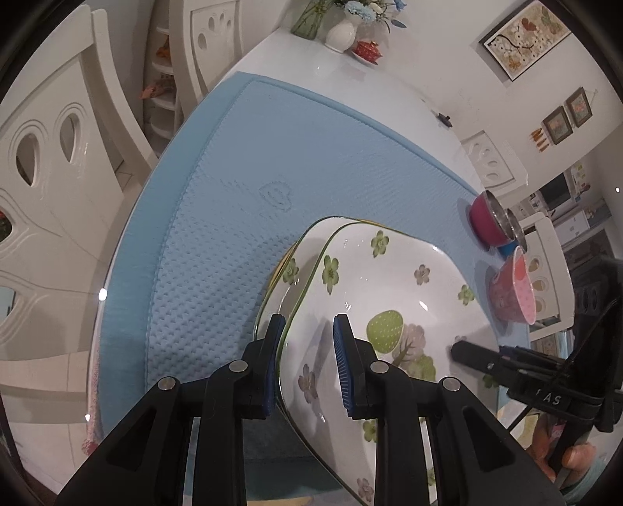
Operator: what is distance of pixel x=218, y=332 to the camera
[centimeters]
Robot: About 14 cm from the camera.
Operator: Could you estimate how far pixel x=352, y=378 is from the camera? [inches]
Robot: Pixel x=352, y=378 sits about 3 in away.
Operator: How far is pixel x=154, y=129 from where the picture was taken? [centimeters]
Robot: About 76 cm from the camera.
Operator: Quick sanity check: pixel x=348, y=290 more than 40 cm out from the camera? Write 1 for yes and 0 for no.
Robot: 0
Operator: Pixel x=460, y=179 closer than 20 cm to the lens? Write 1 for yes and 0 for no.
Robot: 0
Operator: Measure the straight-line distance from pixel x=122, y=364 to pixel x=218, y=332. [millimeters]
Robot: My estimate is 67 mm.
